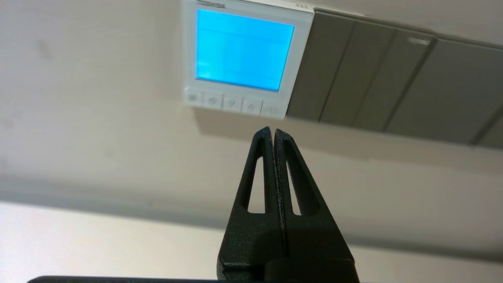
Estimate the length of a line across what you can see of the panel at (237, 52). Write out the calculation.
Physical span ~ 8.6 cm
Edge pixels: (183, 45), (300, 62)
Apparent span = sqrt((300 - 183)**2 + (62 - 45)**2) = 118 px
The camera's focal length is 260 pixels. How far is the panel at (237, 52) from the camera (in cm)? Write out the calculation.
Distance = focal length * physical span / apparent span = 260 * 8.6 / 118 = 18.9 cm
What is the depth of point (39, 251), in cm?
27.0
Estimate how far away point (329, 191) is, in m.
0.30
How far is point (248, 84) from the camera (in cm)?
20.1
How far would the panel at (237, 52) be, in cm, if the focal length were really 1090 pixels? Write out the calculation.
Distance = focal length * physical span / apparent span = 1090 * 8.6 / 118 = 79.4 cm
